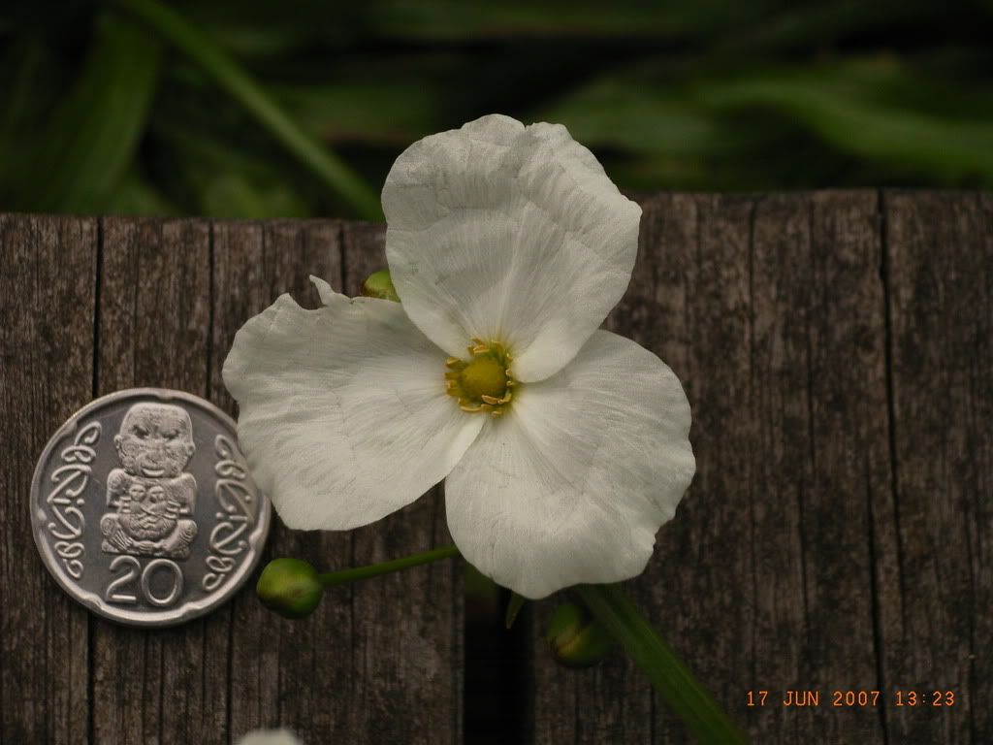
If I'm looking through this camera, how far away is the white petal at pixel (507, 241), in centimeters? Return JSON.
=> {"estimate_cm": 12.2}
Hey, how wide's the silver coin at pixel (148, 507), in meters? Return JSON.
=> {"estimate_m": 0.022}
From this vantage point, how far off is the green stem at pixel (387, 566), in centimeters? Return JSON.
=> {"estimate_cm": 12.5}
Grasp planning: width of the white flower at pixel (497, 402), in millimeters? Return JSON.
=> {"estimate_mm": 38}
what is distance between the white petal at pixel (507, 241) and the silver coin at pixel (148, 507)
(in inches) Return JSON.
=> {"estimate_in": 1.9}
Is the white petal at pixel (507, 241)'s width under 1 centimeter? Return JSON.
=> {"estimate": false}
